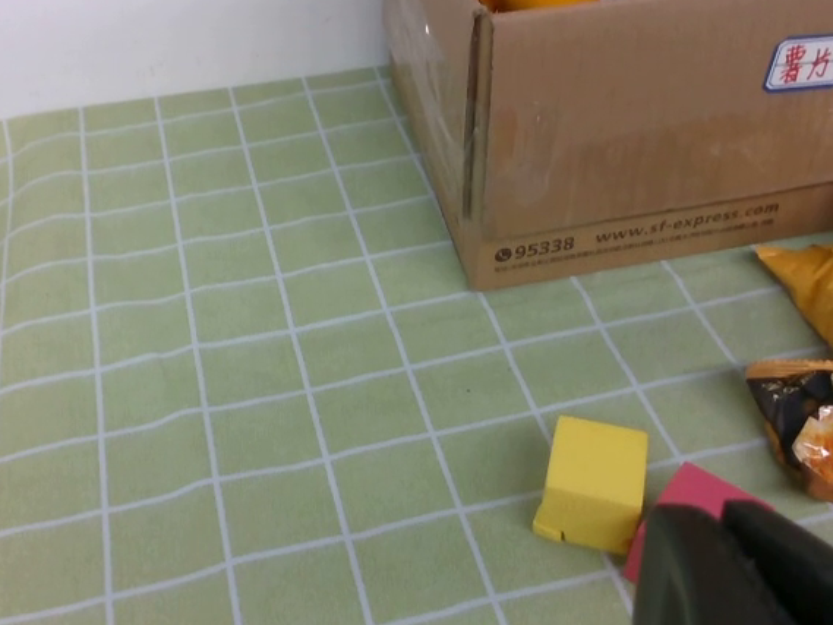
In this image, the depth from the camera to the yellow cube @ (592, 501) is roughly 0.35 metres.
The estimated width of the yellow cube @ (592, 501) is 0.04 metres.
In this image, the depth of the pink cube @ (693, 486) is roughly 0.34 metres.
